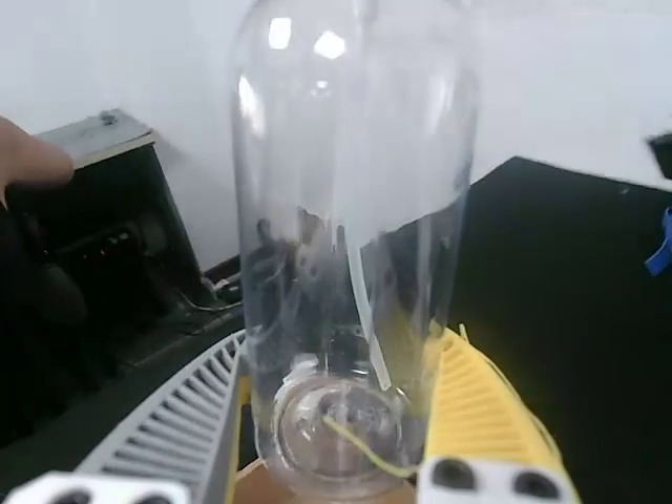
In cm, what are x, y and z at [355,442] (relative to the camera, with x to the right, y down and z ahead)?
(0.9, 5.6, 13.7)

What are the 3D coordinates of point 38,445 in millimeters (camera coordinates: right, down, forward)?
(-289, 202, 482)

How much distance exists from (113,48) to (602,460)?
1.755m

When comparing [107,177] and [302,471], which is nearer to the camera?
[302,471]

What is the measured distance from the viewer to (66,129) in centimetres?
169.1

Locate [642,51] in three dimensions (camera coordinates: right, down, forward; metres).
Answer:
(0.399, -0.243, 0.597)

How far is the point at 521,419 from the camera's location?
12.5 cm

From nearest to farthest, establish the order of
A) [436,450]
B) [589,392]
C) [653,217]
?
[436,450], [589,392], [653,217]

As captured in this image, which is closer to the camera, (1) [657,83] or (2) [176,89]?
(1) [657,83]

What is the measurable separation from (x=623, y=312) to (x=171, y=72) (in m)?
1.601

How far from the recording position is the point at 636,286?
1.620 feet

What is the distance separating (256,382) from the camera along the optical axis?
14.1 centimetres

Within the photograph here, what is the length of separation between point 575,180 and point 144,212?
4.474 ft

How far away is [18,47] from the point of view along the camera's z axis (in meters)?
1.556

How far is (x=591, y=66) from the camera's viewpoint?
2.148 ft

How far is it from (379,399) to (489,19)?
0.775 meters

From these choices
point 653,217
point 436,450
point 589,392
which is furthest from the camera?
point 653,217

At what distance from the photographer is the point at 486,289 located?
539 mm

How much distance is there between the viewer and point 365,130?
0.107 meters

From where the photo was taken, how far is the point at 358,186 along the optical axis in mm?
110

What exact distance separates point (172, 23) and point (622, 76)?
141.8 cm

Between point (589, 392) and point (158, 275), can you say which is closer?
point (589, 392)

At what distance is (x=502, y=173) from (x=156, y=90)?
1.335 m
